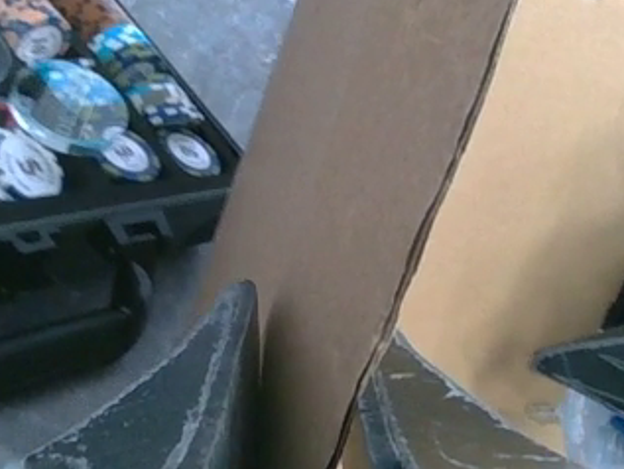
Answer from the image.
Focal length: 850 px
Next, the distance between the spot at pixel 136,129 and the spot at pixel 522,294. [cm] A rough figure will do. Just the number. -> 23
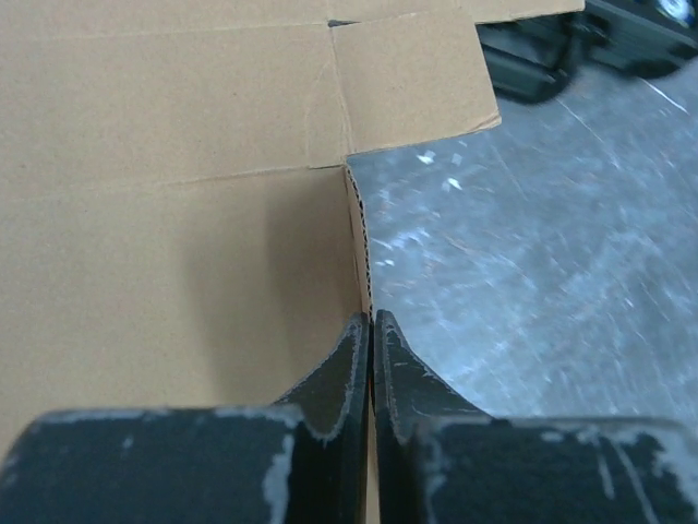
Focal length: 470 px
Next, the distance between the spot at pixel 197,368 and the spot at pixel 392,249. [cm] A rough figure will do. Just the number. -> 13
